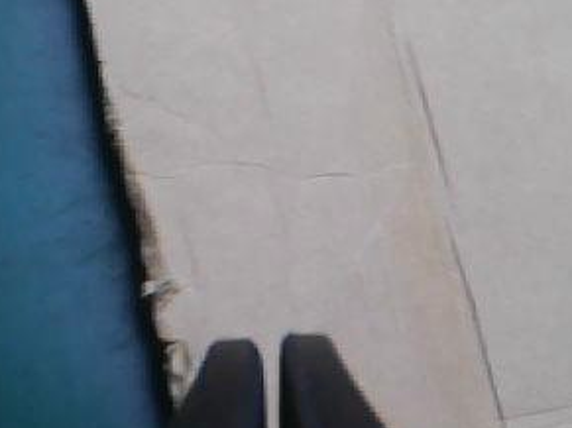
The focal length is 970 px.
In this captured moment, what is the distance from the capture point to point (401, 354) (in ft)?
0.992

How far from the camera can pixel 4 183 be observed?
283mm

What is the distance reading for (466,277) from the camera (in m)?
0.313

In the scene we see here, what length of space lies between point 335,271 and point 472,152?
0.063m

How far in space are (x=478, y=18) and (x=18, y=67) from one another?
0.155 meters

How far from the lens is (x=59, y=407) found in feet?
0.902

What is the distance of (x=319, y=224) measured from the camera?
304mm

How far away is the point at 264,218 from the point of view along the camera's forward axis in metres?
0.299

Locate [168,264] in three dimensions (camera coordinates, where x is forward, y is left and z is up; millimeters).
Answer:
(289, 35, -15)

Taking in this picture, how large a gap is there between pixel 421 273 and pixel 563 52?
0.317 feet

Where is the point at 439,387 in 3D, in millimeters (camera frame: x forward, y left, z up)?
(303, -47, -53)

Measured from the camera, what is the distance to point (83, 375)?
0.912 ft

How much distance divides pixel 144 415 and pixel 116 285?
1.49 inches

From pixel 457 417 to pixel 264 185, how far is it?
0.092m

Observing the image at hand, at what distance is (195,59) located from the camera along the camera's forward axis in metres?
0.303

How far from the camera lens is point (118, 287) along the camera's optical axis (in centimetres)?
28.5

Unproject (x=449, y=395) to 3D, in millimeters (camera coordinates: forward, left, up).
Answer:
(304, -50, -55)
